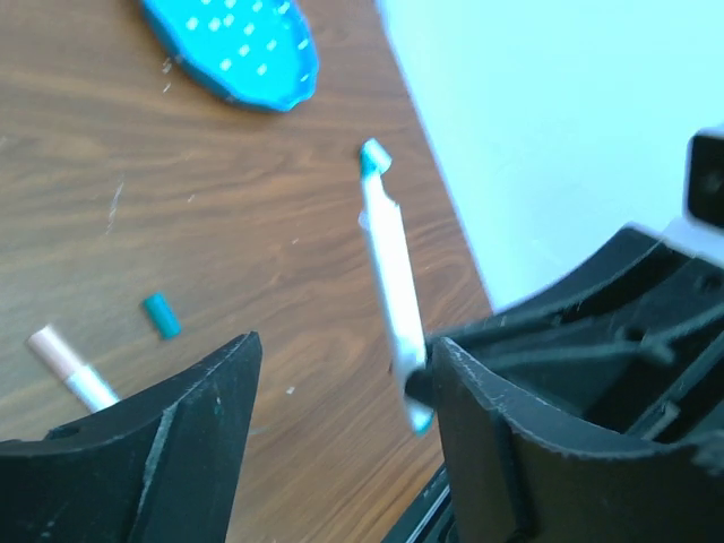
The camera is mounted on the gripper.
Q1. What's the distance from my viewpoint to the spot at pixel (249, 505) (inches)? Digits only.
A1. 12.2

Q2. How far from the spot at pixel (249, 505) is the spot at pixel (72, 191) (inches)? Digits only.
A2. 9.6

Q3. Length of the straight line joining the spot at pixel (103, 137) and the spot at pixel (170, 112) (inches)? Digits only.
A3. 2.6

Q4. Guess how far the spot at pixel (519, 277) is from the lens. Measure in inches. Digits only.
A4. 29.6

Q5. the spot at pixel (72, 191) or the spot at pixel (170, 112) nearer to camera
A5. spot at pixel (72, 191)

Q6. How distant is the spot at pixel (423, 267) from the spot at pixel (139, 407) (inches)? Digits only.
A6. 20.2

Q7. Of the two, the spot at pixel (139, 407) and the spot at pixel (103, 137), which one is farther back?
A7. spot at pixel (103, 137)

